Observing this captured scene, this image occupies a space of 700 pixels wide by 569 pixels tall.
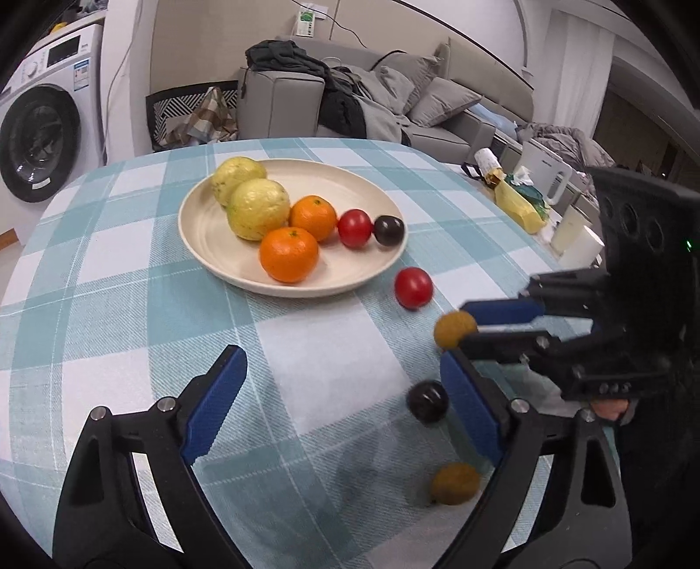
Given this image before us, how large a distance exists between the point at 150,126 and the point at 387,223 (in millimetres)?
1504

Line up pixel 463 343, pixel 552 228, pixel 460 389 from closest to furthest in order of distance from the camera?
pixel 460 389, pixel 463 343, pixel 552 228

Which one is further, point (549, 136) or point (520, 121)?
point (520, 121)

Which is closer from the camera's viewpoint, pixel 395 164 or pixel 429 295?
pixel 429 295

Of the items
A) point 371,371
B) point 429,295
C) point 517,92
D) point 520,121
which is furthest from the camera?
point 520,121

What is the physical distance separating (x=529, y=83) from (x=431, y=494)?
3.76m

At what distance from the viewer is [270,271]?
174 millimetres

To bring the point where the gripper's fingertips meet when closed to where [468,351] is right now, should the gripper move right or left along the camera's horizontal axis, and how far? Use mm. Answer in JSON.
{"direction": "right", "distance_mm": 71}

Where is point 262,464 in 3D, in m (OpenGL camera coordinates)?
(-0.040, -0.095, -0.106)

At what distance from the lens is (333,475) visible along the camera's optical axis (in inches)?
4.28

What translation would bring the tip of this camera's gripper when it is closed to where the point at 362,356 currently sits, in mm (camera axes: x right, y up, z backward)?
(13, -16, -33)

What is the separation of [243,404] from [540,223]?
723 mm

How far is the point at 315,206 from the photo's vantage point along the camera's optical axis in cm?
20.5

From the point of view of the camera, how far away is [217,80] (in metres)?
1.08

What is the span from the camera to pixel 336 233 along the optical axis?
0.24 meters

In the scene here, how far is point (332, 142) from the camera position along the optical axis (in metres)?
0.44

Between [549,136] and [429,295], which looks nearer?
[429,295]

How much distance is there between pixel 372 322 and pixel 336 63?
1329 mm

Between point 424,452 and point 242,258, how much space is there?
184 millimetres

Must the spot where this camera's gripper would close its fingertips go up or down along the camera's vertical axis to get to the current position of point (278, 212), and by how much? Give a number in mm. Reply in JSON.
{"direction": "up", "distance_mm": 80}

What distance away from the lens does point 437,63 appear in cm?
101.5

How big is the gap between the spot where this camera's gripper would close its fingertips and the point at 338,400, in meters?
0.04

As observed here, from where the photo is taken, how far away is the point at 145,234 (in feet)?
0.65

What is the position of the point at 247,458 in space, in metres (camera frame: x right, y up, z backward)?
(-0.048, -0.092, -0.106)

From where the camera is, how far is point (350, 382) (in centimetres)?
15.0

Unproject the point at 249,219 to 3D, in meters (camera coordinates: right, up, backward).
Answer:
(-0.067, 0.039, -0.182)

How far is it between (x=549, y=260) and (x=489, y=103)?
2.48 meters
